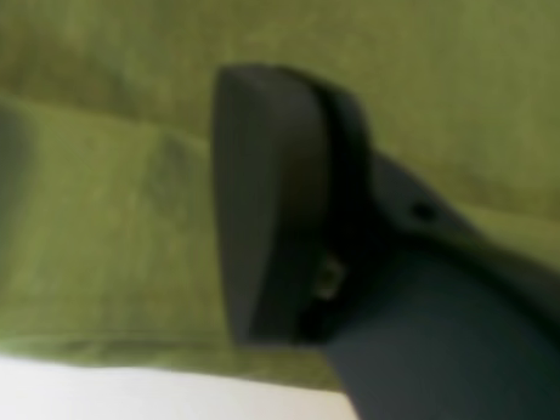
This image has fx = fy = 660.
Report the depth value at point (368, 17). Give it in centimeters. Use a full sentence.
The distance between the lens and point (368, 17) is 20.9 cm.
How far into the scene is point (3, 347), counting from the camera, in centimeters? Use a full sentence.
Point (3, 347) has a depth from the camera of 14.8 cm.
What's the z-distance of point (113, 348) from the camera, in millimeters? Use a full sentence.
In this image, the depth of point (113, 348) is roughly 162 mm.
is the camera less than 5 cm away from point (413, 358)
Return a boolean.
False
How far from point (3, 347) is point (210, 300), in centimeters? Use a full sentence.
The distance from point (210, 300) to point (3, 347) is 5.4 cm.
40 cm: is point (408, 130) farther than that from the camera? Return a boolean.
False
